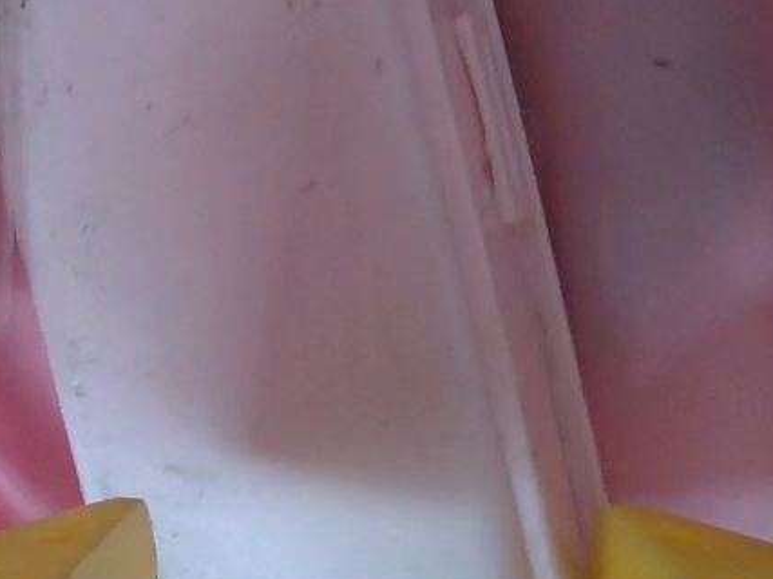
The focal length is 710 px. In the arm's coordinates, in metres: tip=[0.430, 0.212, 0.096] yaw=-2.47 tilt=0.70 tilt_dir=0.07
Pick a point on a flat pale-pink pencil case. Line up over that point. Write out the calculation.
Flat pale-pink pencil case: pixel (279, 277)
Going straight down, the gripper lands at: (418, 499)
Gap right in the image ~ -0.022 m
Gap up in the image ~ 0.032 m
Image right, in the arm's axes = (cos(yaw), sin(yaw)) = (cos(-2.47), sin(-2.47)) = (-0.783, -0.622)
Image up, in the arm's axes = (-sin(yaw), cos(yaw)) = (0.622, -0.783)
Move = gap right * image right + gap up * image up = -0.022 * (-0.783, -0.622) + 0.032 * (0.622, -0.783) = (0.037, -0.011) m
New position = tip + move = (0.430, 0.212) + (0.037, -0.011) = (0.467, 0.201) m
Length of the move = sqrt(0.037**2 + (-0.011)**2) = 0.039 m
Lined up already (within 0.02 m)? 0.039 >= 0.02, so no
